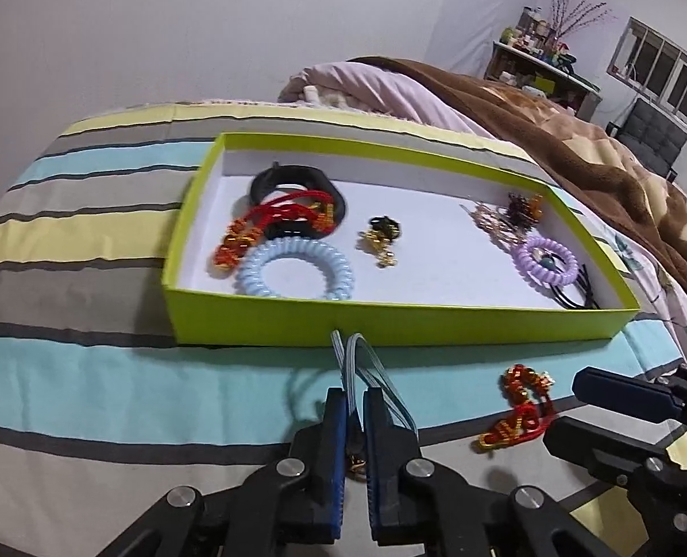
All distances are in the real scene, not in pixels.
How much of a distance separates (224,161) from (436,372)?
7.69 inches

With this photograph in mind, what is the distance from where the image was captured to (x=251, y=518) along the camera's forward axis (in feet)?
0.192

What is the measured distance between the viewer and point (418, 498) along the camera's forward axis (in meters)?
0.069

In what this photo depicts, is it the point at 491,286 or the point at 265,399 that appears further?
the point at 491,286

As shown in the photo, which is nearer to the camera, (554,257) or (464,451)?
(464,451)

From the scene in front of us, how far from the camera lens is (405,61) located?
2.070 feet

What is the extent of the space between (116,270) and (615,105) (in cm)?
278.1

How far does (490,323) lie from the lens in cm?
15.4

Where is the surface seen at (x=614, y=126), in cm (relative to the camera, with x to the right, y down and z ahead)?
(177.4, -106.5, 167.1)

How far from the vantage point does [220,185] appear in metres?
0.229

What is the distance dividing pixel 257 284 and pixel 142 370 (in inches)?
2.57

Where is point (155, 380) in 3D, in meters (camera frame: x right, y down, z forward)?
(-0.077, 0.040, 0.125)

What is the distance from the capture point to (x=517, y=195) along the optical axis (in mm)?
284

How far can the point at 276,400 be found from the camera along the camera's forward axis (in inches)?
5.20

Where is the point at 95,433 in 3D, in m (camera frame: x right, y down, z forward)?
(-0.098, 0.058, 0.103)

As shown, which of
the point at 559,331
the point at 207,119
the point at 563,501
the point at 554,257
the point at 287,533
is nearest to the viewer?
the point at 287,533

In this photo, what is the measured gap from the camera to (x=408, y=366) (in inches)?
6.09

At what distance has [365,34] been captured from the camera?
1283 millimetres

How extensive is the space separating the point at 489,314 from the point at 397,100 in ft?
1.692

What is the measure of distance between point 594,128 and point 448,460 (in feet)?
3.146

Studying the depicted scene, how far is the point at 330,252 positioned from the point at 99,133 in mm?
288

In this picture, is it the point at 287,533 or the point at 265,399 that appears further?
the point at 265,399

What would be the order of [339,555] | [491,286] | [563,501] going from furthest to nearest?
[491,286]
[563,501]
[339,555]
